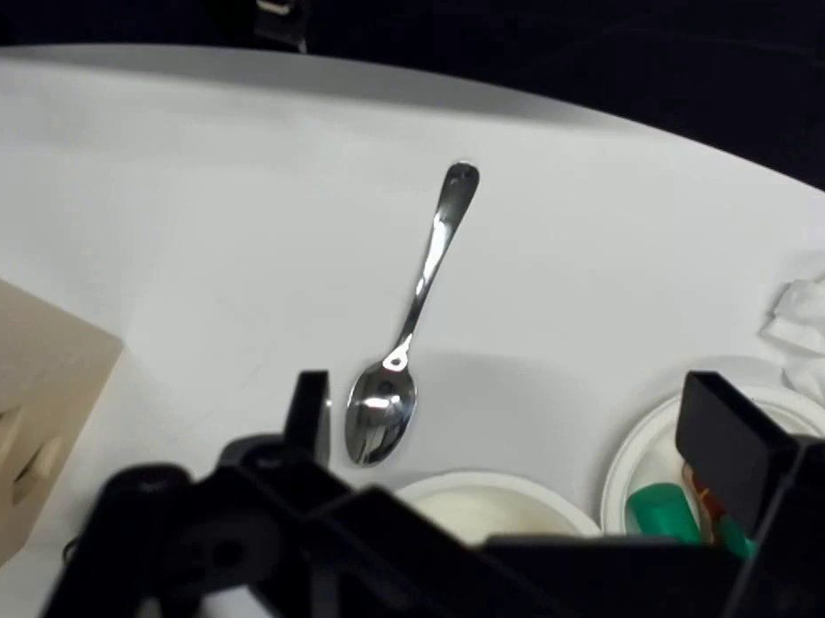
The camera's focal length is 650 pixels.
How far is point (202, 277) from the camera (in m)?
0.36
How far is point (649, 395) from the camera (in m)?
0.38
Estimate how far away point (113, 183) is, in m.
0.36
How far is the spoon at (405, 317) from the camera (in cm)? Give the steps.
Real size ≈ 17.6 cm
Edge pixels: (363, 466), (448, 168)
Apparent size = √((448 - 363)² + (466 - 168)²) = 310 px
Depth = focal length · real size / apparent size = 650 · 17.6 / 310 = 36.9 cm
